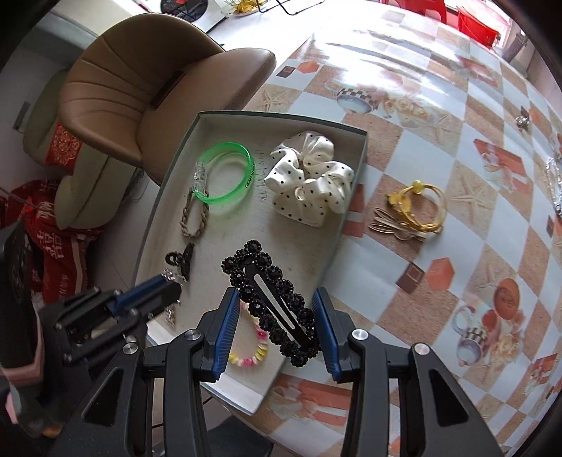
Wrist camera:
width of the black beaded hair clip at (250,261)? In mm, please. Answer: 25 millimeters
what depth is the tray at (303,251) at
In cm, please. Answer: 19.9 centimeters
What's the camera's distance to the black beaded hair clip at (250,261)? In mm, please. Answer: 122 millimeters
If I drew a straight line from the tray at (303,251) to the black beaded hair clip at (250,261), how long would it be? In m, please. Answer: 0.087 meters
